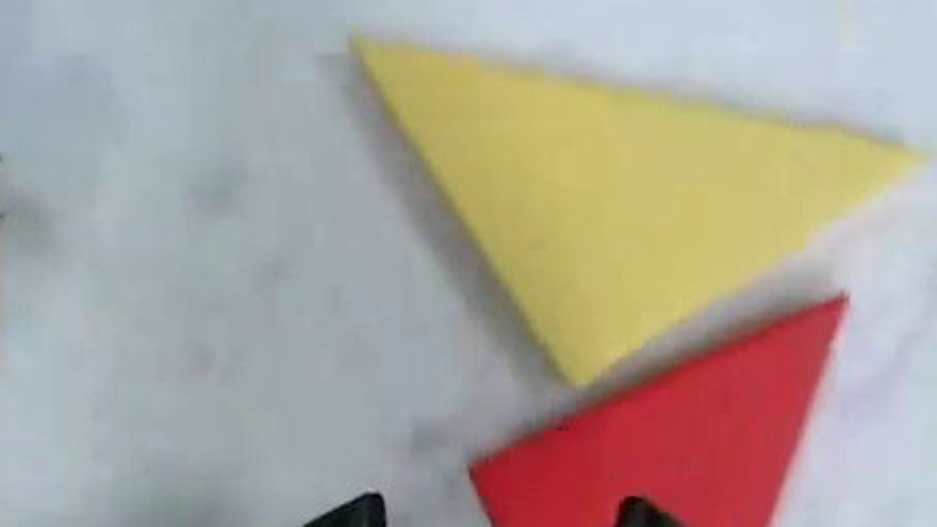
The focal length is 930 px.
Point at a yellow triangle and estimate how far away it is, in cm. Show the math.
Pixel: (620, 206)
Endpoints: (582, 382), (639, 90)
Apparent span = sqrt((639 - 582)^2 + (382 - 90)^2) = 298 px
Real span ≈ 5.6 cm
Depth = focal length * real span / apparent span = 930 * 5.6 / 298 = 17.5 cm
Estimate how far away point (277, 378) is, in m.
0.185
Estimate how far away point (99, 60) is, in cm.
19.3
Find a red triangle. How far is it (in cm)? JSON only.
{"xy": [702, 441], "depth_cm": 17.3}
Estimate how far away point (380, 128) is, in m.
0.183
